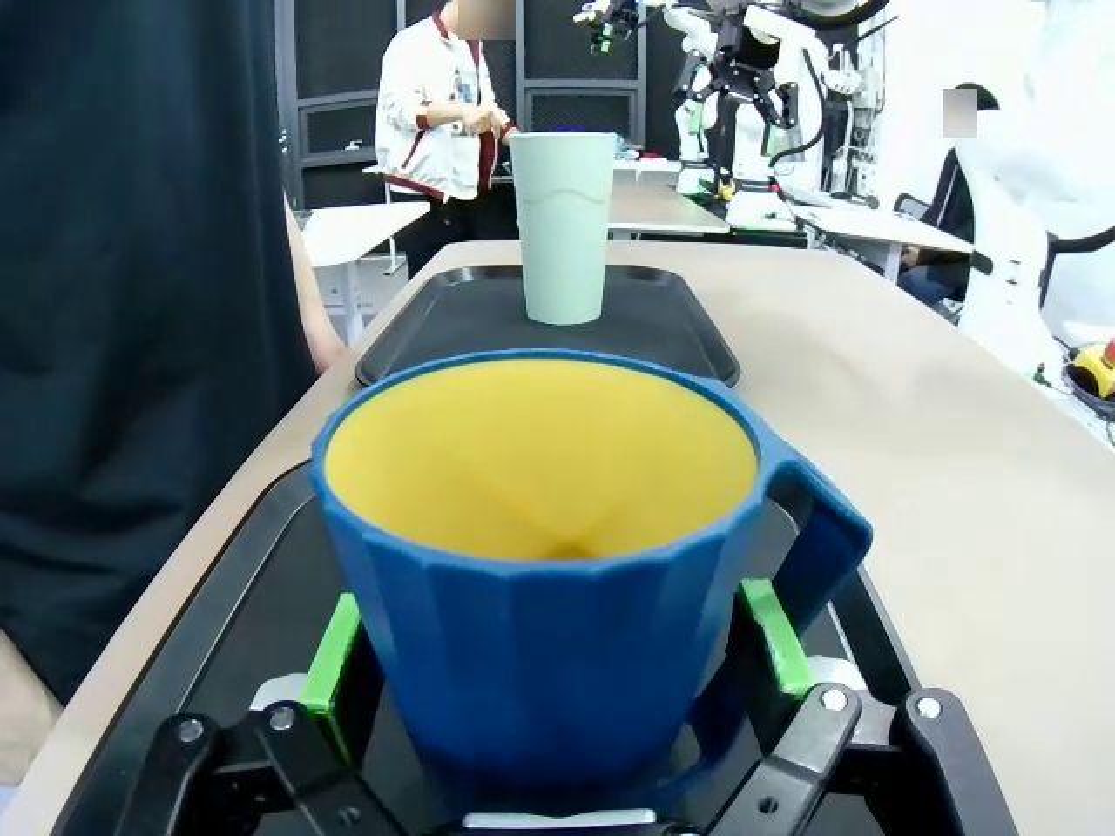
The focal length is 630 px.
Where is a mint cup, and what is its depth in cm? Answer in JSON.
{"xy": [563, 169], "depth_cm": 46.4}
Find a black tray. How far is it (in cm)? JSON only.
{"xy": [471, 309], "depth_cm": 56.5}
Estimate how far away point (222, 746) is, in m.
0.084
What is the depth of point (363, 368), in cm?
41.8
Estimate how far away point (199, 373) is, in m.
0.313
